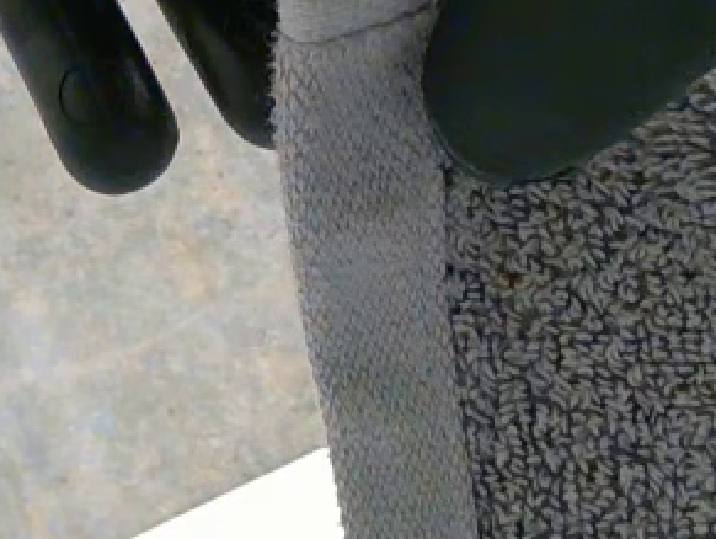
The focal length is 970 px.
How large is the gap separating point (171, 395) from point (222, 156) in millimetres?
167

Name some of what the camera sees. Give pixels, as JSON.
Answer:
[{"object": "towel", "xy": [685, 495]}]

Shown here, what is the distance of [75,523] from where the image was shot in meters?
0.69

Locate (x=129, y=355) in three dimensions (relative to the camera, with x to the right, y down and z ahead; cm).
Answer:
(-15.4, 5.7, 67.0)

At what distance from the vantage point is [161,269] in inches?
26.08

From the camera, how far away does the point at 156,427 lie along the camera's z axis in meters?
0.68

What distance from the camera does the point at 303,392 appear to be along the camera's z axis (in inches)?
27.09

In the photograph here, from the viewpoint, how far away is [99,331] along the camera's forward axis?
66.5 centimetres

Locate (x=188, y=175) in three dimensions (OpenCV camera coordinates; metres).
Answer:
(-0.114, -0.064, 0.654)

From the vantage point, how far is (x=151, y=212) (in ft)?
2.15

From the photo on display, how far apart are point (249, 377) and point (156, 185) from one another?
0.481 feet

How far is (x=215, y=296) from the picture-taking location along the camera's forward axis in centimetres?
67.0

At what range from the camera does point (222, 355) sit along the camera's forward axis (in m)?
0.68

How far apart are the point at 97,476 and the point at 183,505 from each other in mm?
62
